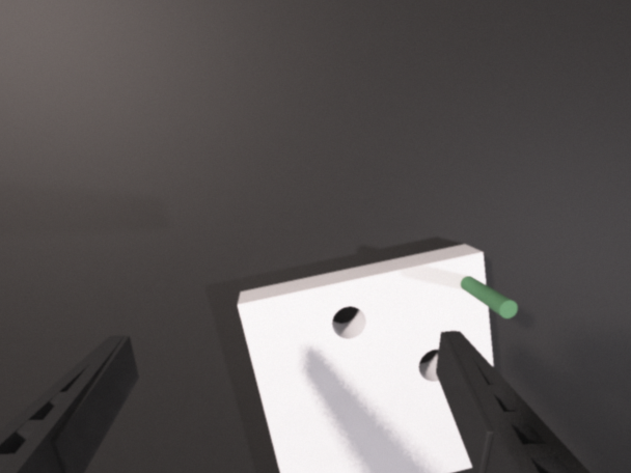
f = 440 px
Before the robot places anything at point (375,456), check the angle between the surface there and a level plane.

0°.

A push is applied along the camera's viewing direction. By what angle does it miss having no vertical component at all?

79°.

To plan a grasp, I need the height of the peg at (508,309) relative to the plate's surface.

4.2 centimeters.

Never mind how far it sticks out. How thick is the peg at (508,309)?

0.8 centimeters.

